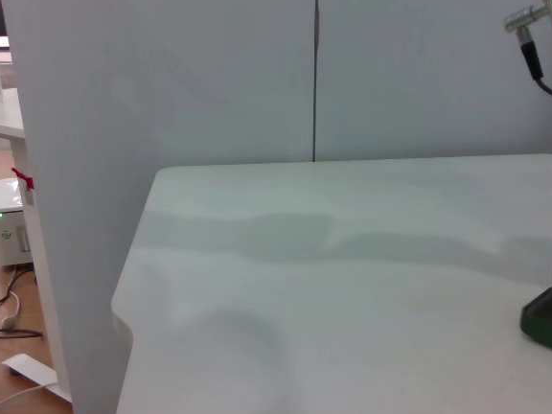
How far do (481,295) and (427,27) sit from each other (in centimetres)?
44.8

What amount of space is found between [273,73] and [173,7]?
15.2 centimetres

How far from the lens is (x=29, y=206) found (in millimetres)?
1326

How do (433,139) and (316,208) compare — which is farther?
(433,139)

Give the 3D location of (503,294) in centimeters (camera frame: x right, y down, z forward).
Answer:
(19.4, 7.5, 49.3)

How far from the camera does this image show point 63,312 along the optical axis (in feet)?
2.873

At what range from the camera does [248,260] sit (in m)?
0.541

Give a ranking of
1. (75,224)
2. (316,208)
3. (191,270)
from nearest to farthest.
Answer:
(191,270)
(316,208)
(75,224)

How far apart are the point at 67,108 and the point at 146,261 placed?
33.3 cm

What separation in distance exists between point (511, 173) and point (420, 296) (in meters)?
0.409

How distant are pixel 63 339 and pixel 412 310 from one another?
2.019 ft

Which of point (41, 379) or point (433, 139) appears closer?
point (433, 139)

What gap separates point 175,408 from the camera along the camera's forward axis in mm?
352

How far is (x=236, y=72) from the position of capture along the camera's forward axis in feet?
2.573

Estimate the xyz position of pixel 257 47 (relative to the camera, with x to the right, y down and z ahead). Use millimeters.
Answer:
(-25, -212, 775)

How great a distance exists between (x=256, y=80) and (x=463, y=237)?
13.98 inches

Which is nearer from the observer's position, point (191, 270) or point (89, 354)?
point (191, 270)

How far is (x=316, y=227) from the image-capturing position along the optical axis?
2.019 feet

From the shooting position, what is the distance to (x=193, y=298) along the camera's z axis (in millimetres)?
473

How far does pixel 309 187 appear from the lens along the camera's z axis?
0.736m

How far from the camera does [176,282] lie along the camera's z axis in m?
0.497

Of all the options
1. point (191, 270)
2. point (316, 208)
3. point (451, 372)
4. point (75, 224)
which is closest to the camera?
point (451, 372)

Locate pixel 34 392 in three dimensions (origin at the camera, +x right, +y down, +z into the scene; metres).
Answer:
(-0.645, 0.496, 1.578)
